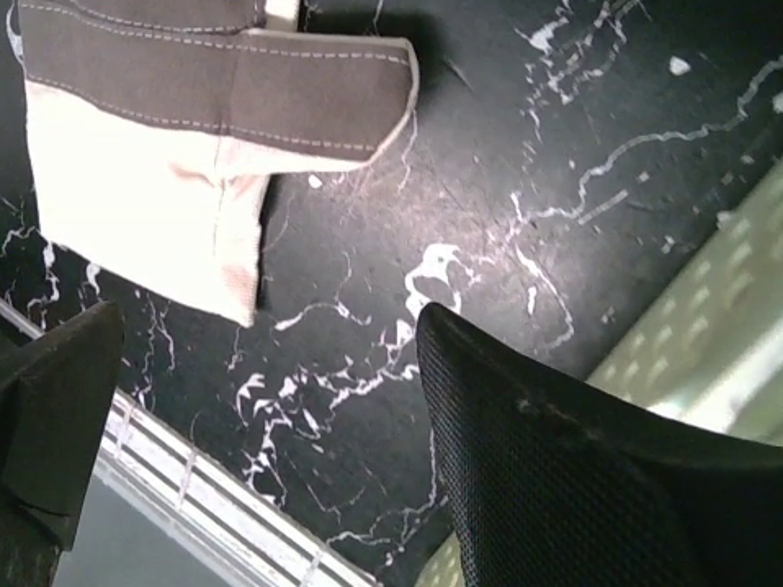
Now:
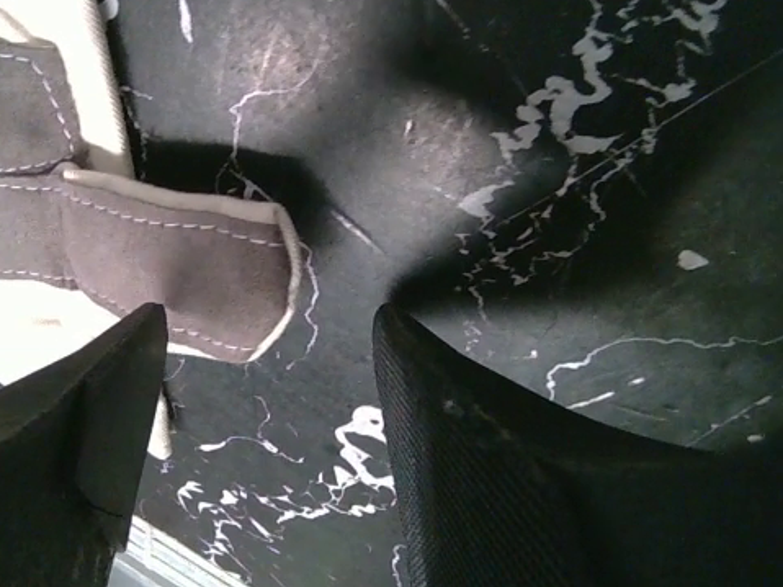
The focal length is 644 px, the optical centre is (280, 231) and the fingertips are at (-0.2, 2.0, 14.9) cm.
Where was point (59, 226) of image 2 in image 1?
[232, 78]
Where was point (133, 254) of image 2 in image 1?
[293, 83]
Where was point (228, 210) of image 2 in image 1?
[373, 42]
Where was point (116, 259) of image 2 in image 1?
[277, 91]
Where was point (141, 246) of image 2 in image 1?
[302, 75]
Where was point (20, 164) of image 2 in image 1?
[216, 25]
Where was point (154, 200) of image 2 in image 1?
[319, 40]
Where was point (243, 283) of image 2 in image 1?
[378, 89]
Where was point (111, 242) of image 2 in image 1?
[277, 77]
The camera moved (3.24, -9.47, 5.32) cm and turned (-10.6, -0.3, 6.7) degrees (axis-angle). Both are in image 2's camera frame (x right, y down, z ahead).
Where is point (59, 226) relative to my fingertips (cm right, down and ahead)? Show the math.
Same point in image 1: (232, 78)
Lens distortion: small
Corrected for the turn = (232, 78) rotated by (10.6, 0.3, -6.7) degrees = (207, -48)
Shift in y = -48 − 226 = -274 px
Pixels from centre = -48 − 231 = -279 px
Depth = (focal length × move down − pixels from centre × move ahead) / shift = (644 × (-9.47) − (-279) × 5.32) / (-274) = (-6098.68 − (-1484.28)) / (-274) = -4614.4 / (-274) = 16.8 cm
Right of the camera = (x − centre x) × depth / focal length = (59 − 280) × 16.8 / 644 = -5.8 cm
Down from the camera = (y − centre y) × depth / focal length = (226 − 231) × 16.8 / 644 = -0.1 cm
Offset = (right, down, depth) − fingertips = (-5.8, -0.1, 16.8) − (-0.2, 2.0, 14.9) = (-5.6, -2.1, 1.9) cm
Between the fingers? no
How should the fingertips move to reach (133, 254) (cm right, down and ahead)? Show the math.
Same point in image 1: (293, 83)
Lens distortion: small
Corrected for the turn = (293, 83) rotated by (10.6, 0.3, -6.7) degrees = (272, -50)
Shift in y = -50 − 254 = -304 px
Pixels from centre = -50 − 231 = -281 px
Depth = (focal length × move down − pixels from centre × move ahead) / shift = (644 × (-9.47) − (-281) × 5.32) / (-304) = (-6098.68 − (-1494.92)) / (-304) = -4603.76 / (-304) = 15.1 cm
Right of the camera = (x − centre x) × depth / focal length = (133 − 280) × 15.1 / 644 = -3.4 cm
Down from the camera = (y − centre y) × depth / focal length = (254 − 231) × 15.1 / 644 = 0.5 cm
Offset = (right, down, depth) − fingertips = (-3.4, 0.5, 15.1) − (-0.2, 2.0, 14.9) = (-3.2, -1.5, 0.2) cm
Between the fingers? maybe
